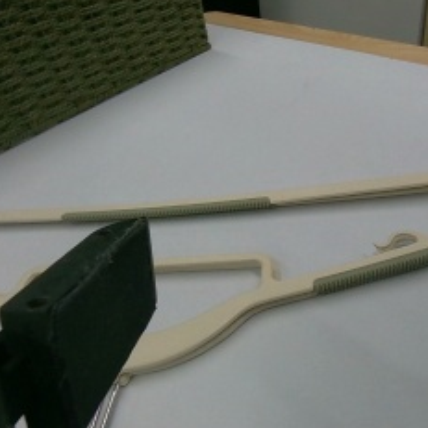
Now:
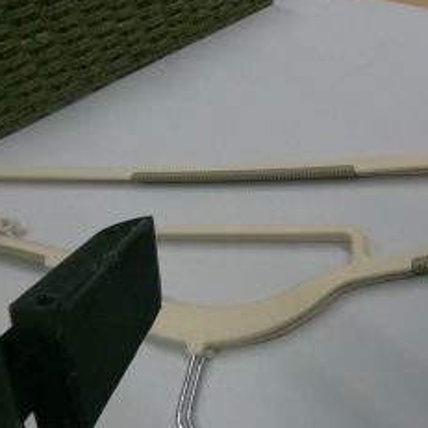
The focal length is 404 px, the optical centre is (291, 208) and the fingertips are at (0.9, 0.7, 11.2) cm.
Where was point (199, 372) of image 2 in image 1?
[112, 399]
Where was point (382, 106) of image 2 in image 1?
[301, 141]
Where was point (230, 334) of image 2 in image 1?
[144, 361]
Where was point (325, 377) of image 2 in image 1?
[230, 395]
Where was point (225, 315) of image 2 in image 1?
[140, 343]
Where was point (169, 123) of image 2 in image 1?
[103, 164]
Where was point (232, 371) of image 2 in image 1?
[145, 396]
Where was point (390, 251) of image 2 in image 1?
[296, 273]
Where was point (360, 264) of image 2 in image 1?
[267, 287]
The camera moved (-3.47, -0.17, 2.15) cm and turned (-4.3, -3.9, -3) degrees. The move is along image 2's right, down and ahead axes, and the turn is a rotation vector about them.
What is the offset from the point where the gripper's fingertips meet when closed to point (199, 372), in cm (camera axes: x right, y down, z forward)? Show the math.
Match in image 1: (112, 399)
Lens distortion: small
With the camera's turn undone = (112, 399) rotated by (4.3, 3.9, 3) degrees = (140, 350)
Disparity in x = 140 - 199 = -59 px
Pixels from centre = 140 - 291 = -151 px
Depth = (focal length × move right - pixels from centre × move ahead) / disparity = (404 × (-3.47) - (-151) × 2.15) / (-59) = (-1401.88 - (-324.65)) / (-59) = -1077.23 / (-59) = 18.3 cm
Right of the camera = (x - centre x) × depth / focal length = (199 - 291) × 18.3 / 404 = -4.2 cm
Down from the camera = (y - centre y) × depth / focal length = (372 - 208) × 18.3 / 404 = 7.4 cm
From the fingertips = (right, down, depth) - fingertips = (-4.2, 7.4, 18.3) - (0.9, 0.7, 11.2) = (-5.1, 6.7, 7.1) cm
Between the fingers? no
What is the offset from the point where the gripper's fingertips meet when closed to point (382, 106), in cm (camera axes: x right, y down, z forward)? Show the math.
Match in image 1: (301, 141)
Lens distortion: small
With the camera's turn undone = (301, 141) rotated by (4.3, 3.9, 3) degrees = (333, 110)
Disparity in x = 333 - 382 = -49 px
Pixels from centre = 333 - 291 = 42 px
Depth = (focal length × move right - pixels from centre × move ahead) / disparity = (404 × (-3.47) - 42 × 2.15) / (-49) = (-1401.88 - 90.3) / (-49) = -1492.18 / (-49) = 30.5 cm
Right of the camera = (x - centre x) × depth / focal length = (382 - 291) × 30.5 / 404 = 6.9 cm
Down from the camera = (y - centre y) × depth / focal length = (106 - 208) × 30.5 / 404 = -7.7 cm
From the fingertips = (right, down, depth) - fingertips = (6.9, -7.7, 30.5) - (0.9, 0.7, 11.2) = (6.0, -8.4, 19.3) cm
Between the fingers? no
